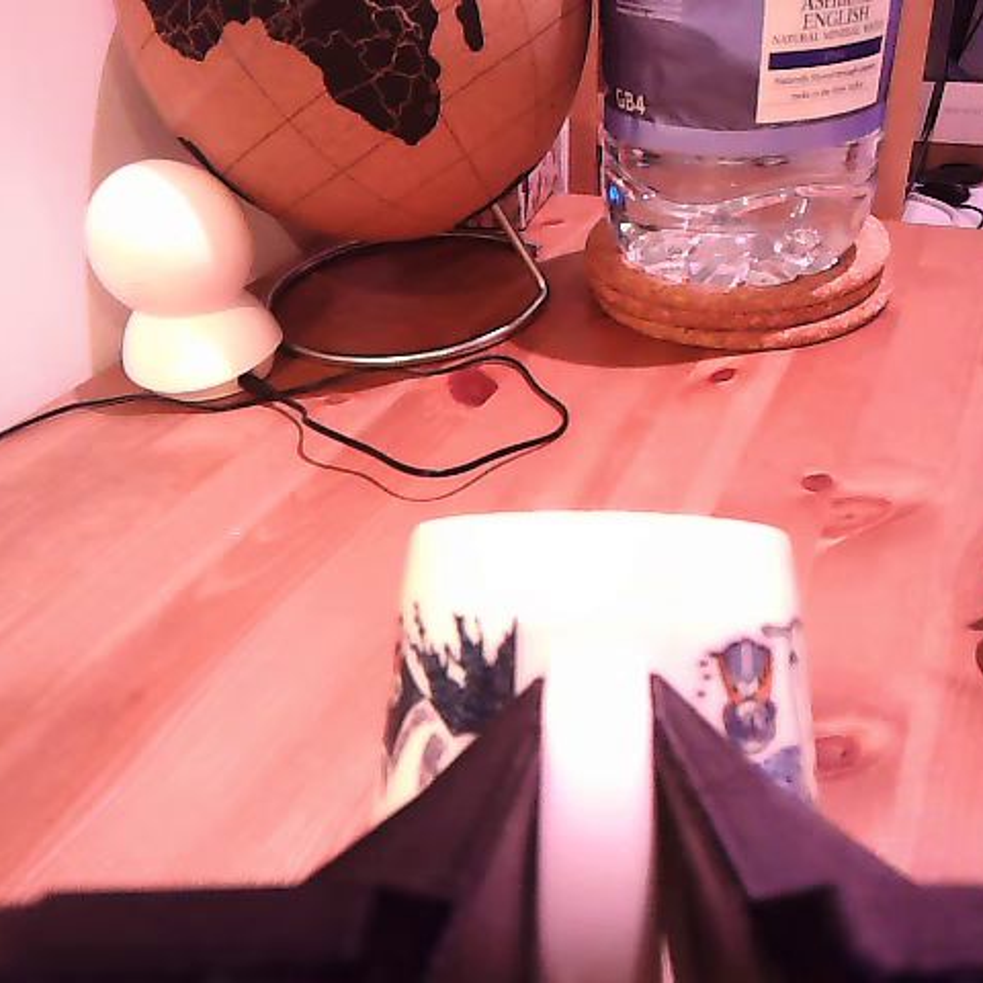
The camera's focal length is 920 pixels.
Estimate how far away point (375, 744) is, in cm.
31.8
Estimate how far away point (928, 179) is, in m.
1.724
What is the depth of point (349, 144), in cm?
44.8
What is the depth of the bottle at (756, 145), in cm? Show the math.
Physical size: about 14.7 cm
Endpoints: (603, 145), (879, 145)
Size in the image = 879 - 603 = 276 px
Distance = focal length * physical size / size in the image = 920 * 14.7 / 276 = 49.0 cm
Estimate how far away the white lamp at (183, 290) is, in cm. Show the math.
Physical size: about 12.2 cm
Endpoints: (141, 163), (219, 396)
Size in the image = sqrt((219 - 141)^2 + (396 - 163)^2) = 246 px
Distance = focal length * physical size / size in the image = 920 * 12.2 / 246 = 45.6 cm
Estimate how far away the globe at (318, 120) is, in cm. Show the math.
Physical size: about 20.3 cm
Endpoints: (164, 120), (562, 120)
Size in the image = 562 - 164 = 398 px
Distance = focal length * physical size / size in the image = 920 * 20.3 / 398 = 46.9 cm
